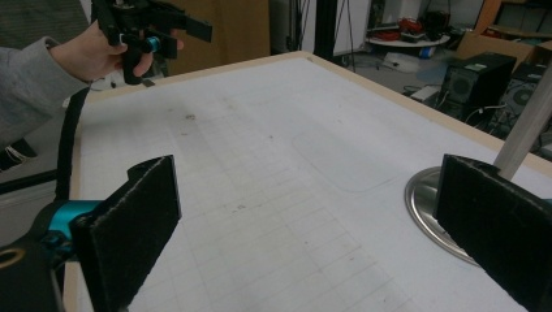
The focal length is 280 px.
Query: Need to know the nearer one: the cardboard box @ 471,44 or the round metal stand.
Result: round metal stand
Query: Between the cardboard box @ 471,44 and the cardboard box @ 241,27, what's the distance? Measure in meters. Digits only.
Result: 1.880
